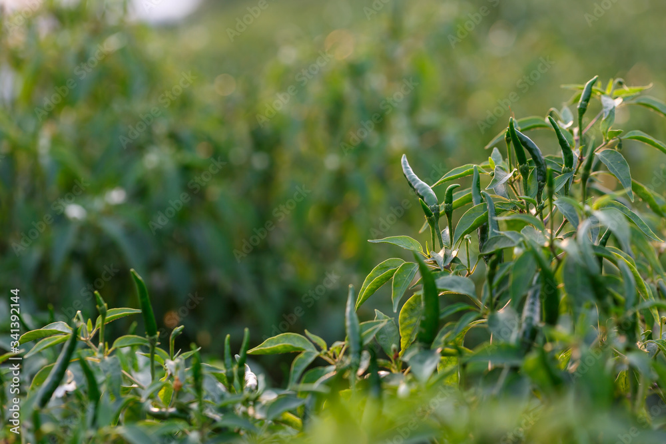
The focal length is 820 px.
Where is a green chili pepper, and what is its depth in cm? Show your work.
Location: (146, 319)
Endpoints: (133, 268), (154, 379)
Span in pixels = √((154 - 133)² + (379 - 268)²) = 113 px
True span ≈ 7.3 cm
Depth = focal length · true span / span in pixels = 820 · 7.3 / 113 = 53.0 cm
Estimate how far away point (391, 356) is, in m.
0.539
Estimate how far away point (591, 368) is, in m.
0.432
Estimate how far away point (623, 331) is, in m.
0.481
